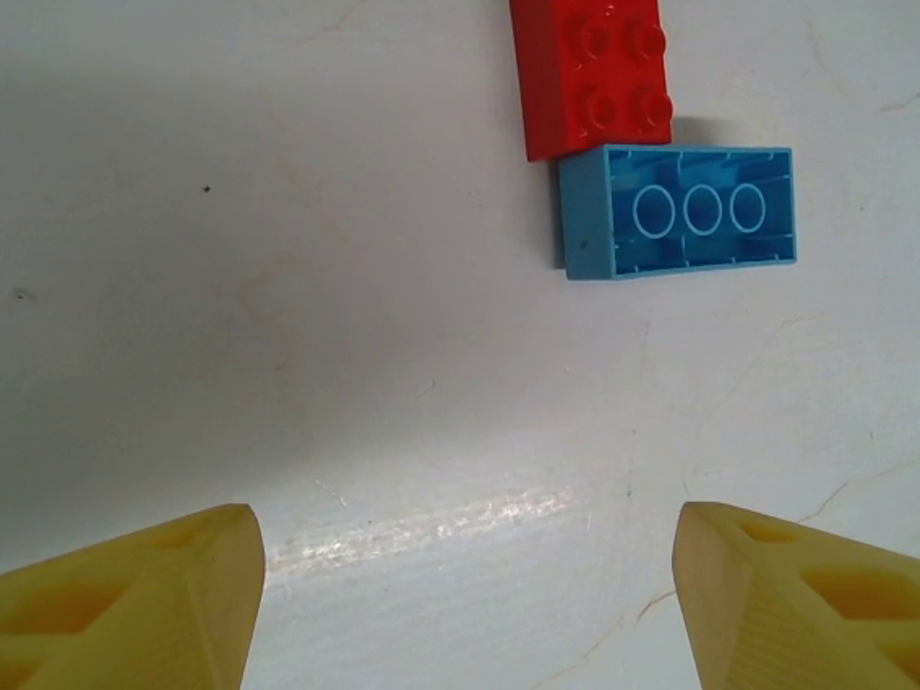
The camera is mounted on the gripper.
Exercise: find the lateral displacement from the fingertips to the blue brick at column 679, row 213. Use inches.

2.1 in to the right

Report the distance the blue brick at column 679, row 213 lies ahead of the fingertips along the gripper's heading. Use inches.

3.3 in

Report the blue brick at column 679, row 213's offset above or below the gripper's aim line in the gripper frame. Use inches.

0.9 in up

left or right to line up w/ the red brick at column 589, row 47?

Right

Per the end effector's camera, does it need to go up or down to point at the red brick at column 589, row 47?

Up

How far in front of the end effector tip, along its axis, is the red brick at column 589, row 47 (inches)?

3.5 in

